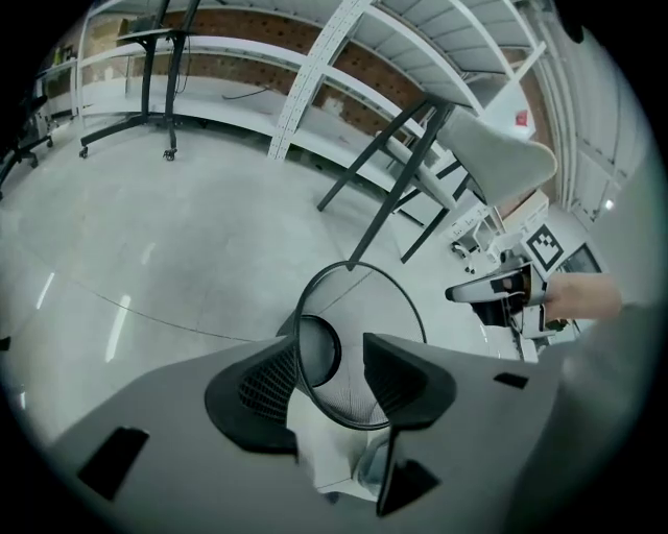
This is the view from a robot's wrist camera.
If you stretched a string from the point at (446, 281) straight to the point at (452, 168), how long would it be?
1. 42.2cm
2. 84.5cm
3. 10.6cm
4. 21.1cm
2
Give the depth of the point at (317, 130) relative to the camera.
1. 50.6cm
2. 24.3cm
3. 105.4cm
3
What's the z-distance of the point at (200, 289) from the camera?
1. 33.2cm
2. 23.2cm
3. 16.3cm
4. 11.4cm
1
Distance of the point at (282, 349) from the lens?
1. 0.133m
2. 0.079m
2
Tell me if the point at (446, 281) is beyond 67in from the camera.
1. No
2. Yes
1
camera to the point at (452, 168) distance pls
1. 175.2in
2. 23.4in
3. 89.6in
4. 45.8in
2
